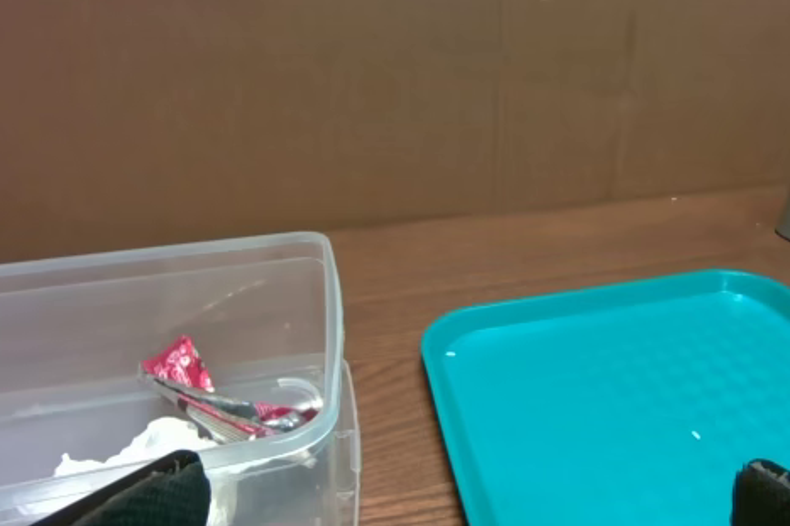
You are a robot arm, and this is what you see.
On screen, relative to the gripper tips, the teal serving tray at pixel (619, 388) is higher.
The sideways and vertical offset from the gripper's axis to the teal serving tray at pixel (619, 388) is 10 centimetres to the right and 15 centimetres down.
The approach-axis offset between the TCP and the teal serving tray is 23 centimetres.
